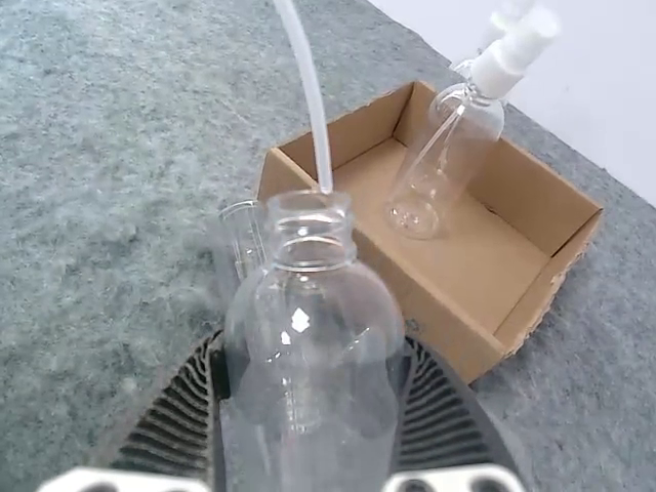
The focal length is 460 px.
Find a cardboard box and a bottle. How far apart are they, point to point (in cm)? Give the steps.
Cardboard box: at (475, 289), depth ≈ 29.4 cm
Bottle: at (315, 322), depth ≈ 11.3 cm
Offset across the image ≈ 9.3 cm
Depth offset = 29.4 - 11.3 = 18.1 cm
Straight-line distance = √(offset across the image² + depth offset²) = √(9.3² + 18.1²) = 20.3 cm
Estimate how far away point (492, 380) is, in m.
0.256
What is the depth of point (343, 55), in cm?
43.3
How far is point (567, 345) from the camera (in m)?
0.286
